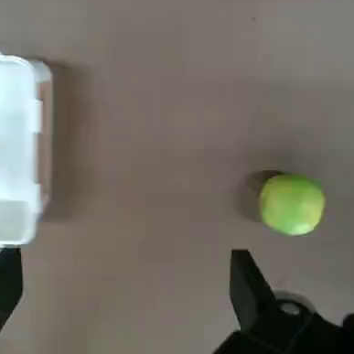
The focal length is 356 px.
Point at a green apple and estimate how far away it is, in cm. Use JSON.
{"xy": [292, 204], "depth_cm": 45.3}
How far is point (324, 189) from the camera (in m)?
0.522
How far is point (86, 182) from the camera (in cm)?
51.3
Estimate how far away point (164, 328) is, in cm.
57.4
